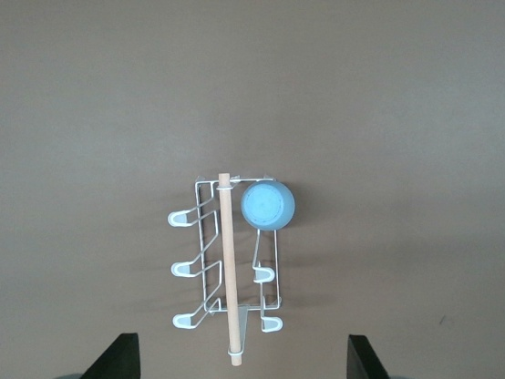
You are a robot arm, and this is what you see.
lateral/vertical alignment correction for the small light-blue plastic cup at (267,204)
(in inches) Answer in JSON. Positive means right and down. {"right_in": 0.5, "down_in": -2.4}
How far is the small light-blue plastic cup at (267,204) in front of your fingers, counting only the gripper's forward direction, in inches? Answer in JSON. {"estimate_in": 11.3}
